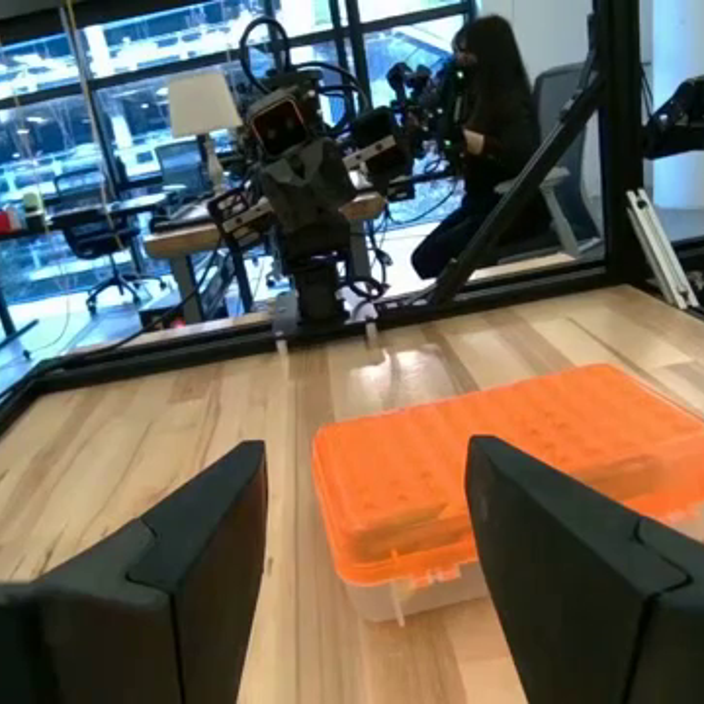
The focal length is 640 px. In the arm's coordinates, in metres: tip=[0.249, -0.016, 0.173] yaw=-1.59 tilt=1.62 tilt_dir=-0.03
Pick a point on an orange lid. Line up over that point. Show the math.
Orange lid: pixel (577, 417)
Spot straight below the gripper: below the image
Error right in the image ≈ 0.120 m
Error up in the image ≈ 0.232 m
Image right, in the arm's axes = (cos(yaw), sin(yaw)) = (cos(-1.59), sin(-1.59)) = (-0.019, -1.000)
Image up, in the arm's axes = (-sin(yaw), cos(yaw)) = (1.000, -0.019)
Move = error right × image right + error up × image up = 0.120 × (-0.019, -1.000) + 0.232 × (1.000, -0.019) = (0.230, -0.124) m
New position = tip + move = (0.249, -0.016) + (0.230, -0.124) = (0.479, -0.140) m
Length of the move = √(0.230² + (-0.124)²) = 0.261 m
Already lined up (within 0.02 m)? 0.261 ≥ 0.02, so no
